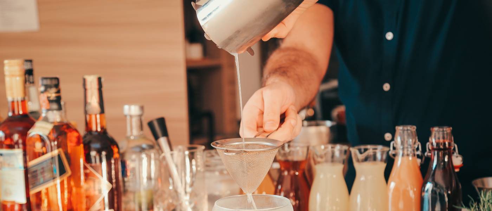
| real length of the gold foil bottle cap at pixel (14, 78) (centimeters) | 5.2 |
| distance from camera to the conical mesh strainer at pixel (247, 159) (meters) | 0.851 |
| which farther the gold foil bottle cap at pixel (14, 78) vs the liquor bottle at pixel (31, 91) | liquor bottle |
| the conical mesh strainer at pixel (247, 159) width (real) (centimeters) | 7.6 |
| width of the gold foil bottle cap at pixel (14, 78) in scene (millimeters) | 27 |
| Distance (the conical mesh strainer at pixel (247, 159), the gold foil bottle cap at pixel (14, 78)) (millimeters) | 341 |
